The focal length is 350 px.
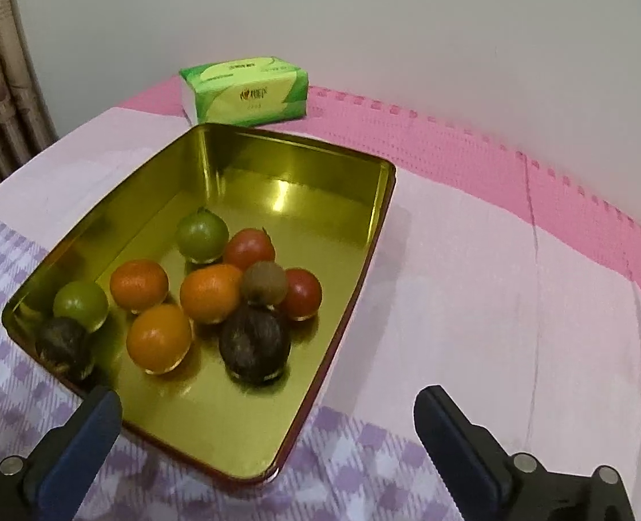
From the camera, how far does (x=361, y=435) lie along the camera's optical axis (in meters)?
0.17

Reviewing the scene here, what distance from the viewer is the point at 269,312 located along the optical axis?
178mm

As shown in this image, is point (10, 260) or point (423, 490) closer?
point (423, 490)

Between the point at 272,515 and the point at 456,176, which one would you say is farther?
the point at 456,176

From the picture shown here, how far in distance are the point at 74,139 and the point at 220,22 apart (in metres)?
0.29

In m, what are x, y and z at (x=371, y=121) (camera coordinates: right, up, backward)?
(0.066, 0.171, -0.410)

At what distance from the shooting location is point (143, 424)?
0.16 metres

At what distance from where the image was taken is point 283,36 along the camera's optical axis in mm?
442

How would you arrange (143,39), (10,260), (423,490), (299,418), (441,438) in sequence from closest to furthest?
(441,438) < (299,418) < (423,490) < (10,260) < (143,39)

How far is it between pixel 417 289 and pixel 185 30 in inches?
22.24

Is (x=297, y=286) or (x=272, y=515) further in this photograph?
(x=297, y=286)

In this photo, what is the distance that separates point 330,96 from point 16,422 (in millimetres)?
496

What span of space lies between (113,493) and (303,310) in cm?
14.6

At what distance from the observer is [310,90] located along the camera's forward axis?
468 millimetres

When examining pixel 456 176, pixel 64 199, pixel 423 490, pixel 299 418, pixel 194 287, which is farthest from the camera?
pixel 456 176

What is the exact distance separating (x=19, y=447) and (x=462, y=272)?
1.054ft

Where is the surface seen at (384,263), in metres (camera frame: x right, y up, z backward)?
(0.046, -0.002, -0.252)

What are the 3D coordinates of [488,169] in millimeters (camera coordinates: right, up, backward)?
(196, 106, -366)

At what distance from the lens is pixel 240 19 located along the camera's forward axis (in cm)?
44.2

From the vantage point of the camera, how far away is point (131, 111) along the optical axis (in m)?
0.42

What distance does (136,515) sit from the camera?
0.395 ft

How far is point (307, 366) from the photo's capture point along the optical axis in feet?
0.63

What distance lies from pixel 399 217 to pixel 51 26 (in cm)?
96.5
